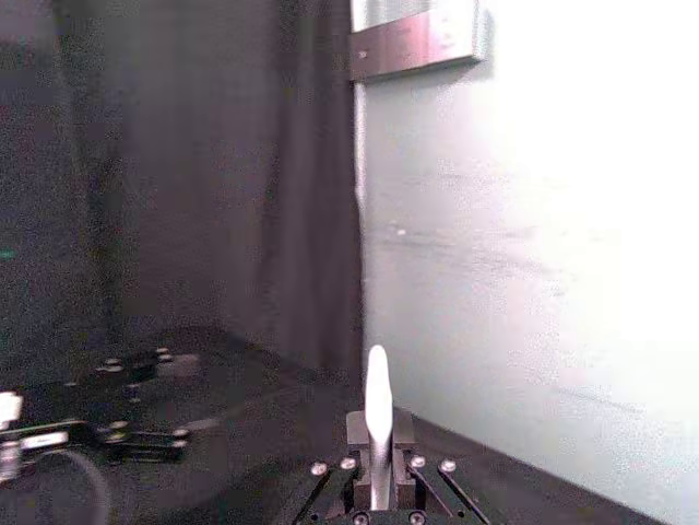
<question>How much farther than the handle @ column 379, row 399 is the spot at column 50, row 106 from the camera?
A: 484 mm
B: 300 mm</question>
<answer>A</answer>
<question>Is it the spot at column 563, row 486 or the spot at column 98, row 38 that's closer to the camera?
A: the spot at column 98, row 38
B: the spot at column 563, row 486</question>
<answer>B</answer>
<question>From where this photo was taken, how far away is the spot at column 139, row 33?
A: 182 mm
B: 94 mm
C: 684 mm
D: 353 mm</question>
<answer>C</answer>
<question>Estimate the distance from the camera to the spot at column 582, row 147.
A: 1150 mm
B: 627 mm</question>
<answer>B</answer>
